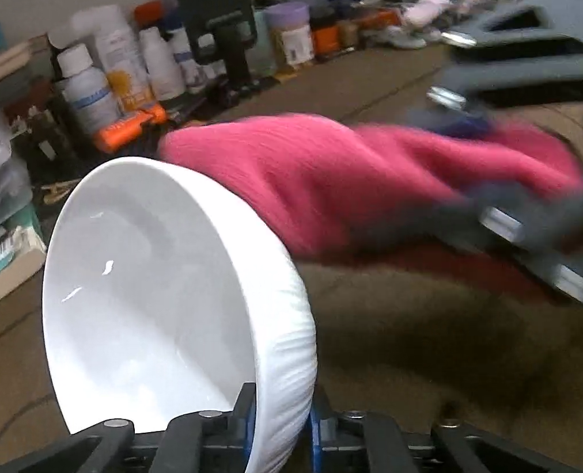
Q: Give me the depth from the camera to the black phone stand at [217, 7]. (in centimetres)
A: 33.7 centimetres.
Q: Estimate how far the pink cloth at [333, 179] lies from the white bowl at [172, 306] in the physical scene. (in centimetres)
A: 7.7 centimetres.
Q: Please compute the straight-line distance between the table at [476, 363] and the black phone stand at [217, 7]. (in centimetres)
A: 33.8 centimetres.
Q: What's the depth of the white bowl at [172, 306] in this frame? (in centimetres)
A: 15.6 centimetres.
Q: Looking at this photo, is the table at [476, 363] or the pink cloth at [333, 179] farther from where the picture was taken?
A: The table.
